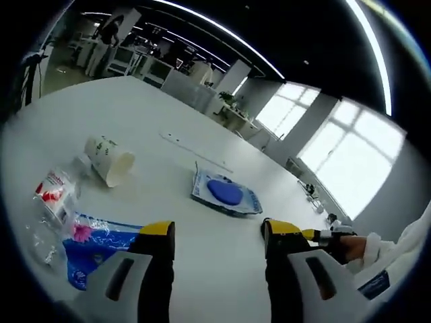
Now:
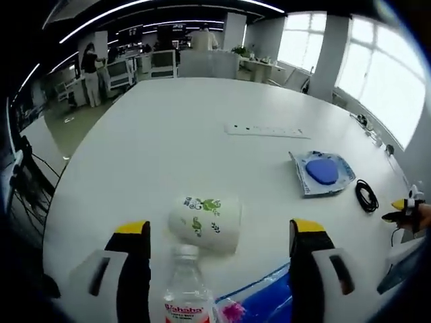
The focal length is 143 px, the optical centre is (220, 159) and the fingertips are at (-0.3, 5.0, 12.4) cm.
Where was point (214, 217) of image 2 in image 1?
[110, 146]
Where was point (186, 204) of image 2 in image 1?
[102, 136]
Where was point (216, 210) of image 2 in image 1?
[114, 145]
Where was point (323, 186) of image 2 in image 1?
[217, 201]
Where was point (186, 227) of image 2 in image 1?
[94, 146]
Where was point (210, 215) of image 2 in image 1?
[109, 145]
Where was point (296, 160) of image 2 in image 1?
[200, 171]
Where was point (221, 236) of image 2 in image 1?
[106, 158]
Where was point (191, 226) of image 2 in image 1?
[96, 146]
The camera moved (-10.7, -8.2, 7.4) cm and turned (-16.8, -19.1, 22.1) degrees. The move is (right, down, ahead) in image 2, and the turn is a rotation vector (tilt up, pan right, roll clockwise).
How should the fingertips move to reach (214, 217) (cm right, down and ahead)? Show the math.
Same point in image 1: (110, 146)
Lens distortion: too large to triangulate
Depth by eye ~ 13.9 cm
Right of the camera ~ -0.6 cm
Down from the camera ~ 6.0 cm
From the fingertips = (right, down, depth) - fingertips = (-0.6, 6.0, 13.9) - (-0.3, 5.0, 12.4) = (-0.3, 1.0, 1.5) cm
Between the fingers? maybe
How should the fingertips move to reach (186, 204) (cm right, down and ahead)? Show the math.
Same point in image 1: (102, 136)
Lens distortion: too large to triangulate
Depth by eye ~ 15.2 cm
Right of the camera ~ -3.8 cm
Down from the camera ~ 5.0 cm
From the fingertips = (right, down, depth) - fingertips = (-3.8, 5.0, 15.2) - (-0.3, 5.0, 12.4) = (-3.5, 0.0, 2.8) cm
Between the fingers? no
